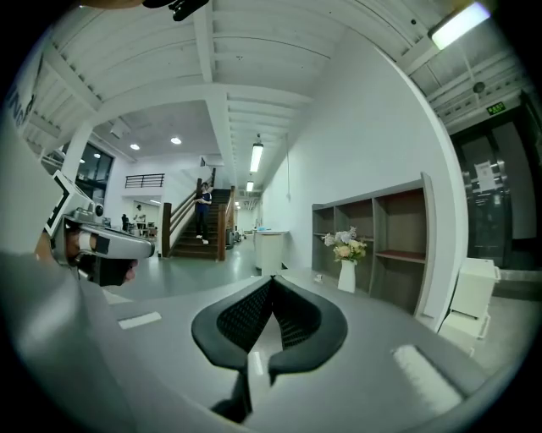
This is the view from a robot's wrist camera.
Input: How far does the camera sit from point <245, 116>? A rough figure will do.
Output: 1.8m
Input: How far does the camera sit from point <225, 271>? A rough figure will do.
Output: 2.0m
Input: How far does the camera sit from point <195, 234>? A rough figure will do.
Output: 3.2m
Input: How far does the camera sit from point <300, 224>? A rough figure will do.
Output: 1.7m
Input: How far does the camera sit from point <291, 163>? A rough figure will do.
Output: 2.0m
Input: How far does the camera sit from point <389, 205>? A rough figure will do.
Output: 0.5m
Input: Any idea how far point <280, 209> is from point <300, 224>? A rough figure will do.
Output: 0.9m
